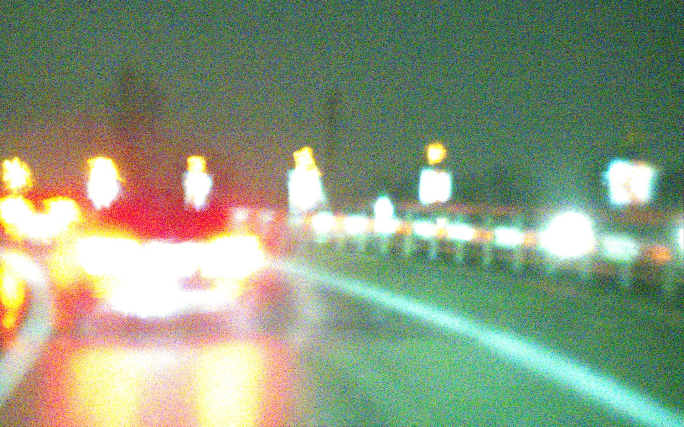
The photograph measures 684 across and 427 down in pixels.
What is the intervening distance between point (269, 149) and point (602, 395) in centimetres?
2421

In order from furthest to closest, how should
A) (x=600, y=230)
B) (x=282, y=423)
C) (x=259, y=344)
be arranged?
(x=600, y=230)
(x=259, y=344)
(x=282, y=423)

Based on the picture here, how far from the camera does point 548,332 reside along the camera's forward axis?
40.2 ft

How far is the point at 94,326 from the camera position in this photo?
1175 centimetres

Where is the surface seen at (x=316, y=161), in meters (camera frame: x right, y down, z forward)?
(-0.62, -1.26, 32.50)

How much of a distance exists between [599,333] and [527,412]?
452 cm

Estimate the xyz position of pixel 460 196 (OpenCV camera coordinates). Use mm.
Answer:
(2474, -251, 24958)

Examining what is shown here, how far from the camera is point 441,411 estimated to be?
319 inches

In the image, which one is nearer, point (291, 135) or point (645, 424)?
point (645, 424)

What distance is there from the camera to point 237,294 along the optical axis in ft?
38.7

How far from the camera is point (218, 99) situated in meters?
39.6

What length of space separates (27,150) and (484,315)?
41.9 m

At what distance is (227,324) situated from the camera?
11.7 m

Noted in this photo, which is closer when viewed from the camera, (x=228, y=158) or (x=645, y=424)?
(x=645, y=424)

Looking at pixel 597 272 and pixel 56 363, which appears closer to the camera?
pixel 56 363

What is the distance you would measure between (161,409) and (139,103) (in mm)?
39190

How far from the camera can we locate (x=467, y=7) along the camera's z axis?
24.6 metres

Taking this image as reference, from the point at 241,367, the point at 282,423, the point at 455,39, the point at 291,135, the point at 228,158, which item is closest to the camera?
the point at 282,423

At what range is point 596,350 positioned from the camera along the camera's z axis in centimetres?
1115

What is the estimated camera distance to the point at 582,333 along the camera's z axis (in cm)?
1229

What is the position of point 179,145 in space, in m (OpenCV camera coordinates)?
(-5.17, -2.06, 39.42)

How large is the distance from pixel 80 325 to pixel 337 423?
4742 millimetres

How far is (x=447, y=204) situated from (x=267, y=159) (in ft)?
27.9
